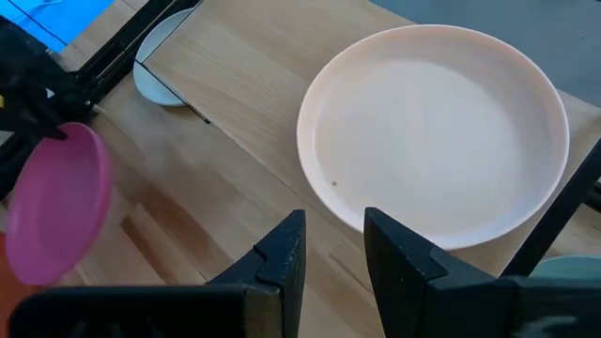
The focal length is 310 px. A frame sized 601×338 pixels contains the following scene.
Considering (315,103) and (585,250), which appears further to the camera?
(585,250)

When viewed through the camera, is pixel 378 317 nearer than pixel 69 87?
Yes

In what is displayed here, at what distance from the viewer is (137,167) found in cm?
48.7

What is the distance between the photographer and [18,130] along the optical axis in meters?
0.37

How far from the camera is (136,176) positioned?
0.48 m

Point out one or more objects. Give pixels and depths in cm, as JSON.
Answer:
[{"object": "peach plate", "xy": [432, 132], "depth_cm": 25.0}]

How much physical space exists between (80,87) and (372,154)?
55.5 centimetres

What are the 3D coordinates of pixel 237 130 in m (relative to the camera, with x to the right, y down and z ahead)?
(-0.065, -0.038, 0.293)

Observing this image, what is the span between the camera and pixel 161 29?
1.802 feet

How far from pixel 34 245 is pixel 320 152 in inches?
14.96

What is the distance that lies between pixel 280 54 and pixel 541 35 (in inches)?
61.20

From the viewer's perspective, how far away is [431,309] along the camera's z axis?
0.06 metres

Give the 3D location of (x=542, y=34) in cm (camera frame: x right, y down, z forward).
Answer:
(104.9, -60.0, 133.0)

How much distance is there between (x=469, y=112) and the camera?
0.814 feet

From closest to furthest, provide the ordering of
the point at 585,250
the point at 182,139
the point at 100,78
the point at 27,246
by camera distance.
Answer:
1. the point at 585,250
2. the point at 27,246
3. the point at 182,139
4. the point at 100,78

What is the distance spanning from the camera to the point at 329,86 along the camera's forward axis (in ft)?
0.86

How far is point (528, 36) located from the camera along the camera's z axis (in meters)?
1.34

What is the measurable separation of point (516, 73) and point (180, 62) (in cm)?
32.0
